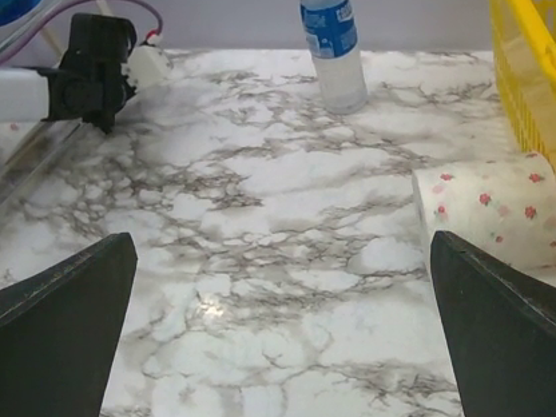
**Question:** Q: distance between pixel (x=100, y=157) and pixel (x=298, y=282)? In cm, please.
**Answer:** ~40.0 centimeters

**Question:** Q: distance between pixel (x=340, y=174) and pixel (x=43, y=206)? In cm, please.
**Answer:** ~42.2 centimeters

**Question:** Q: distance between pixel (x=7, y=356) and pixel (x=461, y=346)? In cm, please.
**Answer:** ~9.4 centimeters

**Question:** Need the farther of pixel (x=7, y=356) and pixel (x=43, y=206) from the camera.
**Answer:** pixel (x=43, y=206)

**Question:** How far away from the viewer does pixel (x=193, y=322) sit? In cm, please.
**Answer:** ~56.7 centimeters

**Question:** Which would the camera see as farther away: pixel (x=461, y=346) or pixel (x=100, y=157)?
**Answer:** pixel (x=100, y=157)

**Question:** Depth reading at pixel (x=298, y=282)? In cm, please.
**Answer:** ~56.5 centimeters

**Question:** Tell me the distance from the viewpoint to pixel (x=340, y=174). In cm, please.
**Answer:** ~65.1 centimeters

